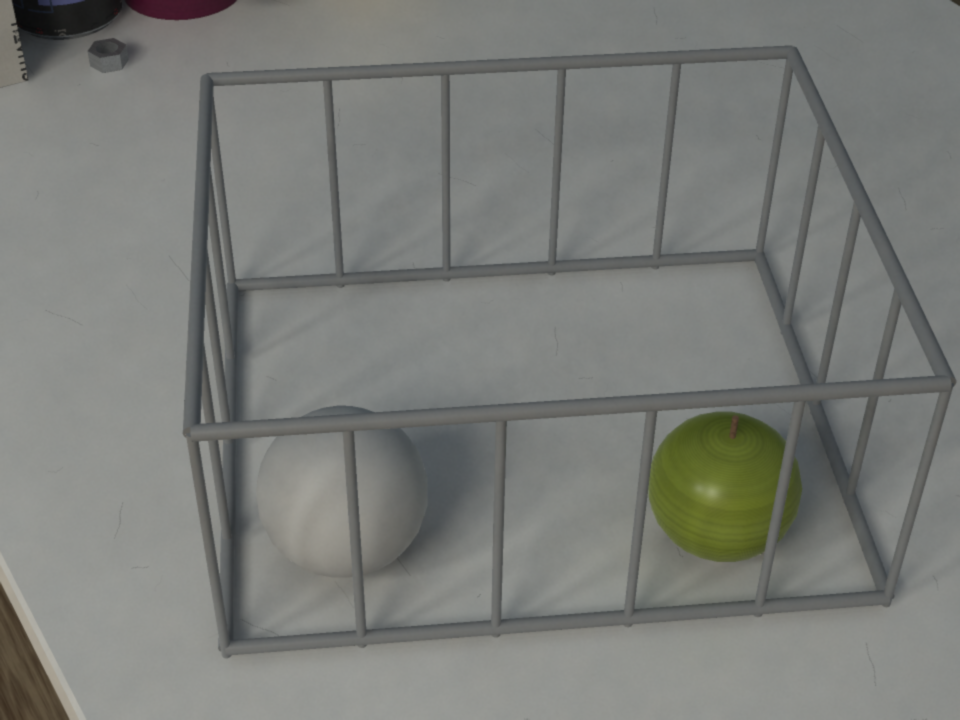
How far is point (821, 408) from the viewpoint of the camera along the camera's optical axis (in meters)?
0.693

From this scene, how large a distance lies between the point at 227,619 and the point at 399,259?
0.236 m

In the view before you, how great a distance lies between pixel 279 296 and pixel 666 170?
19.2 centimetres

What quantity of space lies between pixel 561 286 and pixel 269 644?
0.820 ft

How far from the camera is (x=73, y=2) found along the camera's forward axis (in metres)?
0.910

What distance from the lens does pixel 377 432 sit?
59.9cm

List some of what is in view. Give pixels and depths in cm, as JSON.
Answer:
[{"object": "nut", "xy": [108, 55], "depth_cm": 89.6}]

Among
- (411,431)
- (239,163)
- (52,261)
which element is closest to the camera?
(411,431)

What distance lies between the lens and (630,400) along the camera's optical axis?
0.530 metres

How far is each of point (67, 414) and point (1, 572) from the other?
0.272ft

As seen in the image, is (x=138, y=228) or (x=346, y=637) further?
(x=138, y=228)

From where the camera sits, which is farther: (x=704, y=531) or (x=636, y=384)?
(x=636, y=384)

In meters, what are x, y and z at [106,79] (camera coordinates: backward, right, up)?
(-0.896, -0.211, 0.159)

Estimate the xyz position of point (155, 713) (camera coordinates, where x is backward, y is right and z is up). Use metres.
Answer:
(-0.580, -0.119, -0.129)

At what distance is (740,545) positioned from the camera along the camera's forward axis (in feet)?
1.992

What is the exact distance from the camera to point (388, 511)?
1.937ft

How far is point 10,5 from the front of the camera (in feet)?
2.825

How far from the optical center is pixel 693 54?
0.694 meters
